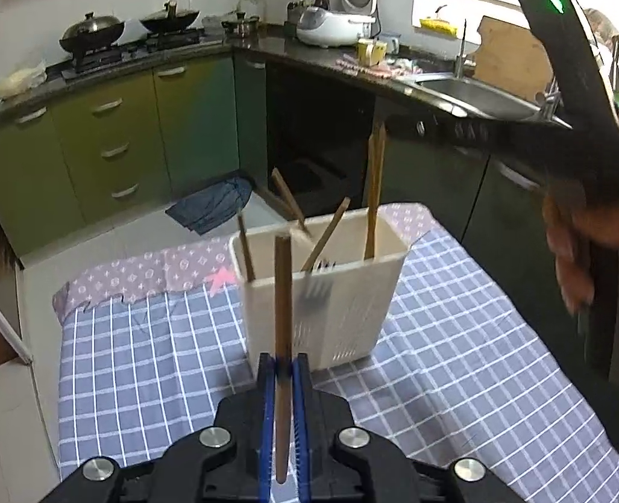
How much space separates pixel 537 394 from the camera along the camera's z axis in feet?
1.192

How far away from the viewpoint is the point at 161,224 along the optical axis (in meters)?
1.742

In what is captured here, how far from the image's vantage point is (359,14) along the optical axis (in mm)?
1457

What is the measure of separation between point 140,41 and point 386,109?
1.443 m

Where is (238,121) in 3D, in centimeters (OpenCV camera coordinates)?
(-35.1, -66.2, 178.2)

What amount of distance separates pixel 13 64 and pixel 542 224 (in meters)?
2.266

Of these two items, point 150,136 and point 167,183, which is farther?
point 167,183

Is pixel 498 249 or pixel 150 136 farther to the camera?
pixel 150 136

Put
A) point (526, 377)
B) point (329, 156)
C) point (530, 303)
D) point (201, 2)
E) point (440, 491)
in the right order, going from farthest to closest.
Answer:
point (201, 2), point (329, 156), point (530, 303), point (526, 377), point (440, 491)

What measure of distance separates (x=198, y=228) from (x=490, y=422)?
158.7 cm

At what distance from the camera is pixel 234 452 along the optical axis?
0.230 ft

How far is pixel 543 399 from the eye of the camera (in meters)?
0.357

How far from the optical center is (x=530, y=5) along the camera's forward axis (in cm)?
12.5

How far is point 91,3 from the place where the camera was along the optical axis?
135.5 centimetres

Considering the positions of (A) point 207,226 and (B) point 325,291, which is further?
(A) point 207,226

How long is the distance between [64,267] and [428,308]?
1.640 metres

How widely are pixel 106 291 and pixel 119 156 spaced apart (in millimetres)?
1291

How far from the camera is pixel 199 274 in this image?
1.597ft

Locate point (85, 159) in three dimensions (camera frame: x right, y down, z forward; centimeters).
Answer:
(-97.4, -42.2, 138.8)

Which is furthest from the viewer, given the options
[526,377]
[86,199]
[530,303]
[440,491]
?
[86,199]

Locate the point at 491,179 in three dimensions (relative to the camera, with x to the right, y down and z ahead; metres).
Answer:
(0.457, -0.184, 0.841)

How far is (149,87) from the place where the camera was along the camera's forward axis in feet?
4.585

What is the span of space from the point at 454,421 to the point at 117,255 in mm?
1612
